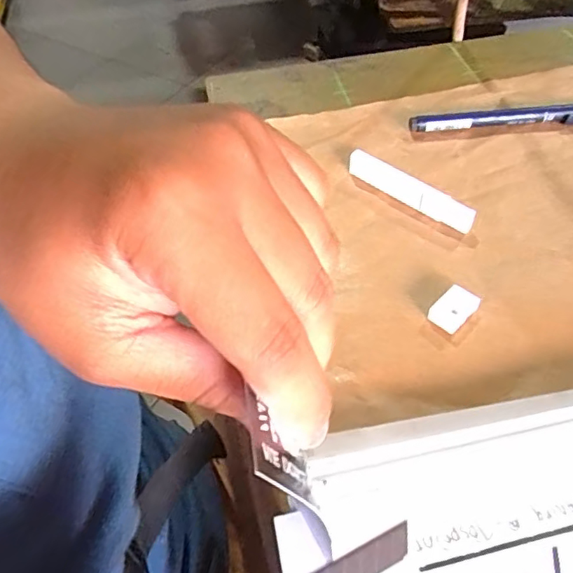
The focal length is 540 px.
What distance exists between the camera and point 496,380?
24.2 cm

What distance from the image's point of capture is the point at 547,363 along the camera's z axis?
0.246 meters

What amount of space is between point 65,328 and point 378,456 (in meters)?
0.135

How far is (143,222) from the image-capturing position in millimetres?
101

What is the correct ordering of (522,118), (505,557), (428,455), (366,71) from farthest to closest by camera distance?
1. (366,71)
2. (522,118)
3. (428,455)
4. (505,557)

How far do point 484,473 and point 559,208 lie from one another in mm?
181

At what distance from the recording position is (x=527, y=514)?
7.64 inches

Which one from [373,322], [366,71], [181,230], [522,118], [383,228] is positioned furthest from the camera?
[366,71]

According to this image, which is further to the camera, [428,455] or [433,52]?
[433,52]

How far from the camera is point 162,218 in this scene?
10.1 centimetres

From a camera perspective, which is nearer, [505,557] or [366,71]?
[505,557]

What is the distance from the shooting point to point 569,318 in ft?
0.859

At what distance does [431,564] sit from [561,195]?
0.231m

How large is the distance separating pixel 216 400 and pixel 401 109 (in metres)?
0.307

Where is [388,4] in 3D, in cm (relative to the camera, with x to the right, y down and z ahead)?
(31.2, -86.4, 159.5)

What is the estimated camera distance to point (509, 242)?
11.61 inches

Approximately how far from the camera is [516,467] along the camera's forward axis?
20.4cm

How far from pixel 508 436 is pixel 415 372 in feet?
0.161

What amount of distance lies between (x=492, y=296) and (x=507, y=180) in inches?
3.83

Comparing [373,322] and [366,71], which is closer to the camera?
[373,322]

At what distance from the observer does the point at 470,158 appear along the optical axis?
341 mm

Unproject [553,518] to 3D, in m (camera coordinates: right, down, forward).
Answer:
(0.097, 0.083, 0.193)

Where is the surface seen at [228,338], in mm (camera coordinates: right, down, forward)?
(-12, 10, 110)
